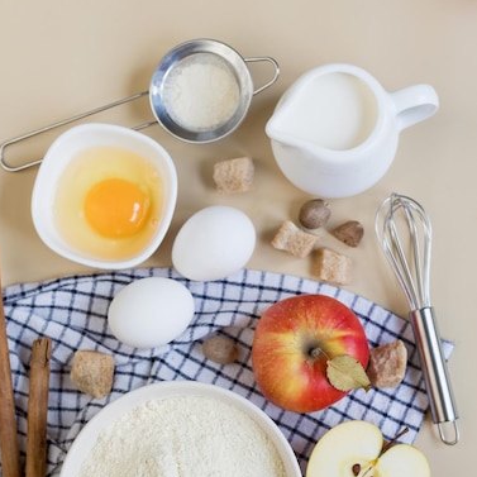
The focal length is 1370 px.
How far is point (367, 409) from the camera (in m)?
0.900
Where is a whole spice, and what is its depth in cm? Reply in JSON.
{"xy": [3, 389], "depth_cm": 89.7}
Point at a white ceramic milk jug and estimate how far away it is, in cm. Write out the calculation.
Location: (342, 128)
Opposite edges: (275, 156), (434, 90)
Size in the image = √((434 − 275)² + (156 − 90)²) = 172 px
Real size ≈ 10.8 cm
Distance from the camera = focal length × real size / size in the image = 1370 × 10.8 / 172 = 86.0 cm
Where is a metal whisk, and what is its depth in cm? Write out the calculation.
Location: (418, 300)
Opposite edges: (395, 194), (451, 444)
Size in the image = √((451 − 395)² + (444 − 194)²) = 256 px
Real size ≈ 16.8 cm
Distance from the camera = focal length × real size / size in the image = 1370 × 16.8 / 256 = 89.9 cm
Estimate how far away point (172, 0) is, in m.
0.914
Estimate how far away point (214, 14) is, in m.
0.911
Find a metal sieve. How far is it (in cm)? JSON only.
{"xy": [165, 95], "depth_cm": 89.2}
